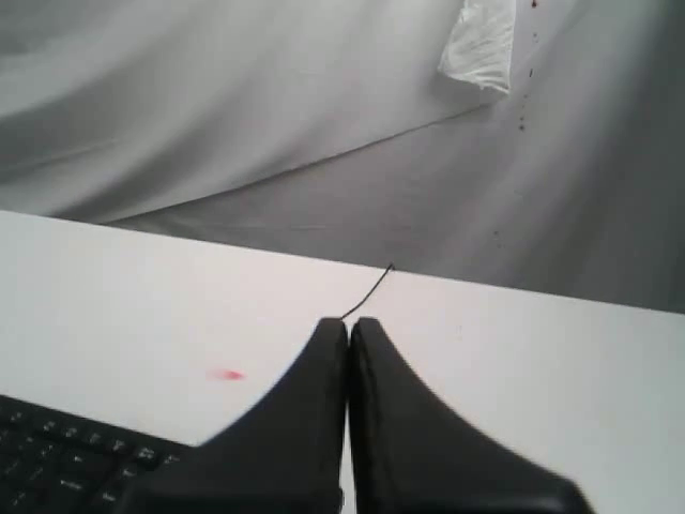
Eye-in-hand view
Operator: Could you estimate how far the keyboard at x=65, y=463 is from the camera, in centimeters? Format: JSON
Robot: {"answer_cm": 33.3}
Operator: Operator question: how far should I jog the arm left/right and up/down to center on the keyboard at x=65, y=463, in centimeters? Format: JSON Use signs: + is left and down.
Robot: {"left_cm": 17.2, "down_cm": 17.6}
